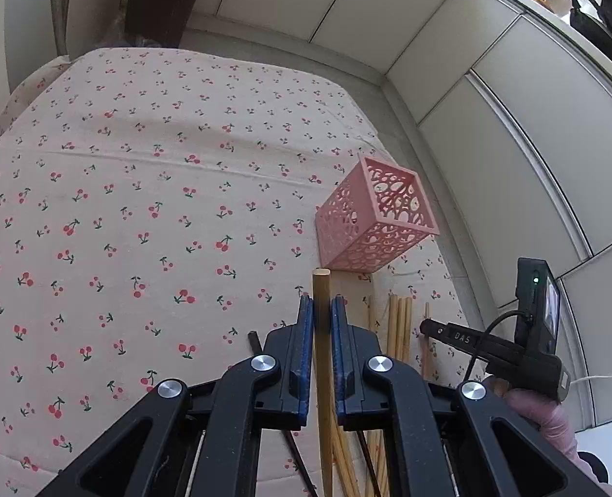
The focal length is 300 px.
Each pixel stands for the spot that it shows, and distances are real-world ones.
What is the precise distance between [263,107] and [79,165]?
0.258 m

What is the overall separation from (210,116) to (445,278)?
0.386m

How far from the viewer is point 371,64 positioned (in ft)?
3.792

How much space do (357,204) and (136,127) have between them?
26.3 cm

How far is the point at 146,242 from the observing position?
0.242 metres

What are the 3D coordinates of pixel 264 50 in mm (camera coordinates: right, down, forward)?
(-179, -790, 1008)

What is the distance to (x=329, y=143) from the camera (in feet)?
1.336

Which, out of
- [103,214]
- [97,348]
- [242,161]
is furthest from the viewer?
[242,161]

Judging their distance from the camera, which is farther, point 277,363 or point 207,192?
point 207,192

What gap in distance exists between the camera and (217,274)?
0.854ft

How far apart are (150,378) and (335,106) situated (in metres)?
0.478

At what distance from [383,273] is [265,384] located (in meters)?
0.294

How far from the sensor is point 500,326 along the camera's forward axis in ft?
2.342

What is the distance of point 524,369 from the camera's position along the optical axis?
170 millimetres

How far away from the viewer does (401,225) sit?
0.241 m

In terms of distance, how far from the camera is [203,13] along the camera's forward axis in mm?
820

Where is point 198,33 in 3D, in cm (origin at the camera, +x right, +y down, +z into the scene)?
(-43.3, -82.4, 88.8)

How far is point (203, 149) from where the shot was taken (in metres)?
0.316

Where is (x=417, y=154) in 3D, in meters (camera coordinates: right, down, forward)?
(0.438, -0.370, 1.080)

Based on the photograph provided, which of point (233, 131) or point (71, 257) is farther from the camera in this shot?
point (233, 131)

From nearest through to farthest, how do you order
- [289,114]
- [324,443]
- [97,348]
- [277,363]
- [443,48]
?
[277,363]
[324,443]
[97,348]
[289,114]
[443,48]

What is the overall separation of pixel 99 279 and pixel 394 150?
1.043 meters

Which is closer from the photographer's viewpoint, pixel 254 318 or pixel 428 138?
pixel 254 318
